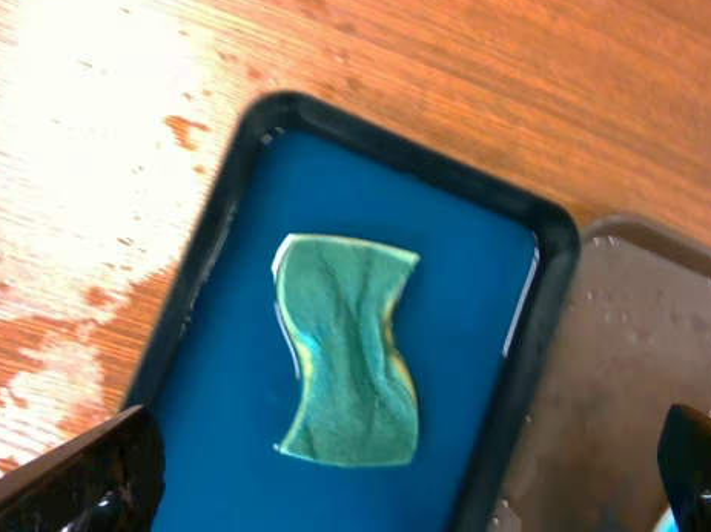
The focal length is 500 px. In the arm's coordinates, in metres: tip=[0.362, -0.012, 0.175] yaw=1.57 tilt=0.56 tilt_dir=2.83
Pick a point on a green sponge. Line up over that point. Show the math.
Green sponge: pixel (341, 276)
Going straight down, the gripper lands at: (349, 345)
Error right in the image ~ -0.005 m
Error up in the image ~ 0.034 m
Image right, in the arm's axes = (cos(yaw), sin(yaw)) = (cos(1.57), sin(1.57)) = (0.001, 1.000)
Image up, in the arm's axes = (-sin(yaw), cos(yaw)) = (-1.000, 0.001)
Move = error right * image right + error up * image up = -0.005 * (0.001, 1.000) + 0.034 * (-1.000, 0.001) = (-0.034, -0.005) m
Goal = tip + move = (0.362, -0.012) + (-0.034, -0.005) = (0.328, -0.017) m
Length of the move = sqrt((-0.034)**2 + (-0.005)**2) = 0.034 m
Lined up to begin with (within 0.02 m)? 0.034 >= 0.02, so no
